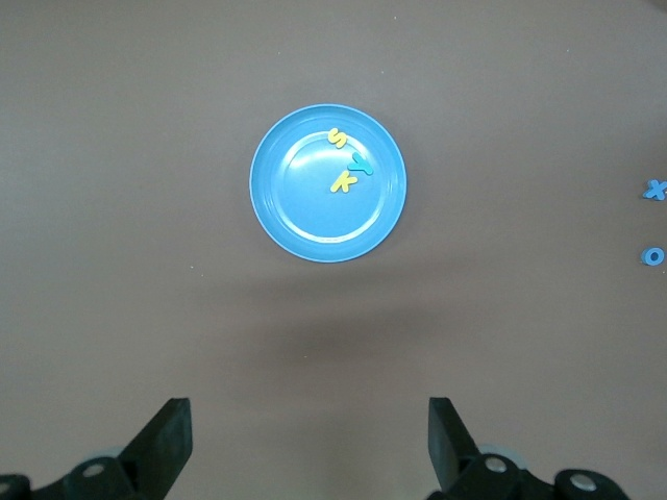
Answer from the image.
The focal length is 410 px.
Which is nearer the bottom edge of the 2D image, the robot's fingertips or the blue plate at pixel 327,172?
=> the robot's fingertips
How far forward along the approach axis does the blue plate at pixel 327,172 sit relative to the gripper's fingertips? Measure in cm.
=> 37.0
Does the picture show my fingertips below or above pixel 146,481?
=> above
